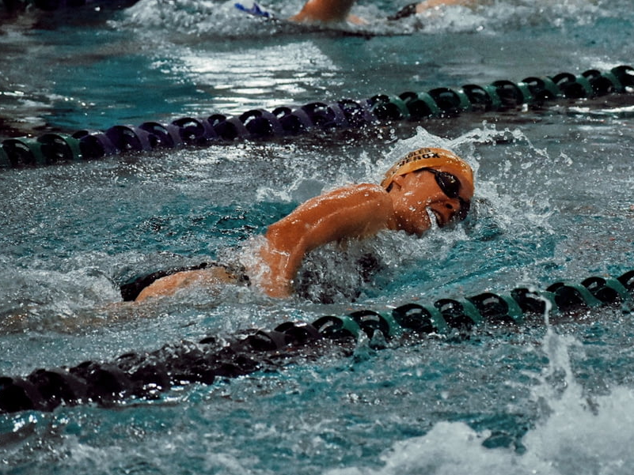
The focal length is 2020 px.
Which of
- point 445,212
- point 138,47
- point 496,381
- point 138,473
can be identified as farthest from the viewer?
point 138,47

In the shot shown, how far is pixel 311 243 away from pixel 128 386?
1.07 metres

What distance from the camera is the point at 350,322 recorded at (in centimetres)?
573

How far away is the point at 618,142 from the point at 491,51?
3517 mm

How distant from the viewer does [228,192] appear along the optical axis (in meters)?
8.31

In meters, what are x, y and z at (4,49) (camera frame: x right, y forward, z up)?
(-1.95, 12.60, 1.17)

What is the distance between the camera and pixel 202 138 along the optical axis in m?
9.71

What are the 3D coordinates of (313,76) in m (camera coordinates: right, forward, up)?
(-0.02, 11.84, 0.95)

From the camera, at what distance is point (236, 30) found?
13717 mm

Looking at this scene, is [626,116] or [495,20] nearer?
[626,116]

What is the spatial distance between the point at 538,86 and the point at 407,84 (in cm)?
84

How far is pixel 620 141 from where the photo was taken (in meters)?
9.70

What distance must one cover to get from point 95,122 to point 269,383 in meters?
5.06

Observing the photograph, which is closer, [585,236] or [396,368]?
[396,368]

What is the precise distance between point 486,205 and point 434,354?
6.59 ft

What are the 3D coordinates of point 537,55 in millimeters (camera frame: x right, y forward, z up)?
(1410, 12891, 1163)

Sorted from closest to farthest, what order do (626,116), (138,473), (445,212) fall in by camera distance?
(138,473) < (445,212) < (626,116)

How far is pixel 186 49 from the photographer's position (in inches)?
508

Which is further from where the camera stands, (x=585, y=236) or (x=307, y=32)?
(x=307, y=32)

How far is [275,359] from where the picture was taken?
548cm

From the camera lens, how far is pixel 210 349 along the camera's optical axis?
5471mm

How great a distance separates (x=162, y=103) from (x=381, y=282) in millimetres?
4530

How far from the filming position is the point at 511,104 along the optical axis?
10963 millimetres
